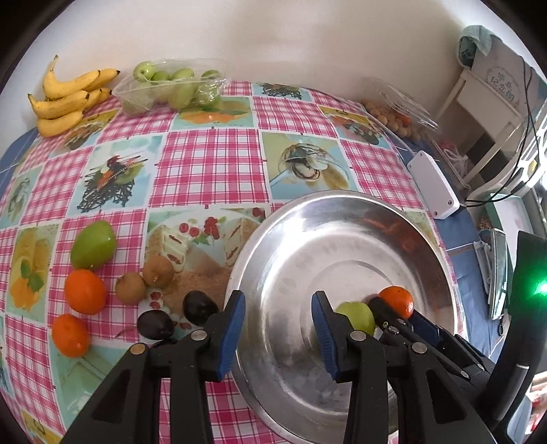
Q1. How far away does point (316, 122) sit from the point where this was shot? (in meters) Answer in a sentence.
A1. Point (316, 122) is at a depth of 0.298 meters.

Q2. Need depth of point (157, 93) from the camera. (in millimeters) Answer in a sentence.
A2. Point (157, 93) appears at a camera distance of 211 millimeters.

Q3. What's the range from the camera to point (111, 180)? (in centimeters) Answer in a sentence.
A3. Relative to the camera, point (111, 180) sits at a depth of 18.2 centimeters.

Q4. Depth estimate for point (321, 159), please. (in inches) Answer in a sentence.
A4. Point (321, 159) sits 10.1 inches from the camera.

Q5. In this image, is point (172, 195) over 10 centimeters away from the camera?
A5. Yep.

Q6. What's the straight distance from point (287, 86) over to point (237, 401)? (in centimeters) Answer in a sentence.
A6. In the real scene, point (287, 86) and point (237, 401) are separated by 50.3 centimeters, point to point.

